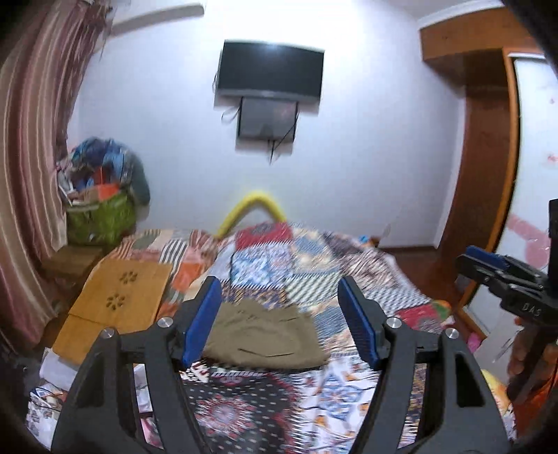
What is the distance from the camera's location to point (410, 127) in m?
1.503

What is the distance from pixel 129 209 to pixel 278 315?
1.387 meters

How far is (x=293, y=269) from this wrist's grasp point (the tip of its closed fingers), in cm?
60.3

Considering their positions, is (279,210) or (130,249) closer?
(130,249)

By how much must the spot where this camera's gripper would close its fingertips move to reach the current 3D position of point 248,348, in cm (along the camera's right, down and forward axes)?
(-6.3, 21.6, 25.5)

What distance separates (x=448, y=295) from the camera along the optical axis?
1323mm

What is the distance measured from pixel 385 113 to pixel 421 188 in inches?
32.62

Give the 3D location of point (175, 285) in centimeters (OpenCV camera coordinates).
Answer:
(-41.0, 23.5, 75.2)

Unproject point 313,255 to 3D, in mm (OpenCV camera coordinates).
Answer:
(124, 108, 781)

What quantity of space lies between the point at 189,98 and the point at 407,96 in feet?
5.812

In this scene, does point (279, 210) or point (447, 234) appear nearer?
point (279, 210)

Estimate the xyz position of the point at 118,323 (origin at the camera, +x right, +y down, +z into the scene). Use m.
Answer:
(-0.454, 0.275, 0.430)

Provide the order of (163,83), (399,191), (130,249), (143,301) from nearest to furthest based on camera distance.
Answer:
(143,301) < (130,249) < (163,83) < (399,191)

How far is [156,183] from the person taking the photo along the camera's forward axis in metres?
1.386

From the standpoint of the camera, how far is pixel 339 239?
937 millimetres

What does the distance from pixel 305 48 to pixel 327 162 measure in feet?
2.939

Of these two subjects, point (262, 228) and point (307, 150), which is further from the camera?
point (307, 150)

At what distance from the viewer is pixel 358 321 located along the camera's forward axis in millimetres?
80

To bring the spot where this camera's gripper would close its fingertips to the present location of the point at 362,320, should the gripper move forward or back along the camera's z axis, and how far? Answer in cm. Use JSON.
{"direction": "back", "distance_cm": 5.4}

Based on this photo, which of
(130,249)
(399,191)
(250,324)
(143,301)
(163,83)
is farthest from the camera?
(399,191)

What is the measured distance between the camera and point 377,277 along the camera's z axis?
0.674 metres

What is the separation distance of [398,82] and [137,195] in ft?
7.475

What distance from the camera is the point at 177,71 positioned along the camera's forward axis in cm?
109.5

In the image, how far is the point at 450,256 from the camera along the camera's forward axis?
1.763 metres

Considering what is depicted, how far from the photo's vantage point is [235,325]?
43.6cm

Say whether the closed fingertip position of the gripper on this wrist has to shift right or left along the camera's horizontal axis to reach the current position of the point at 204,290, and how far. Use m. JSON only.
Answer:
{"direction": "left", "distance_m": 0.036}

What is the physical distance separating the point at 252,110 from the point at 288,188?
0.625 m
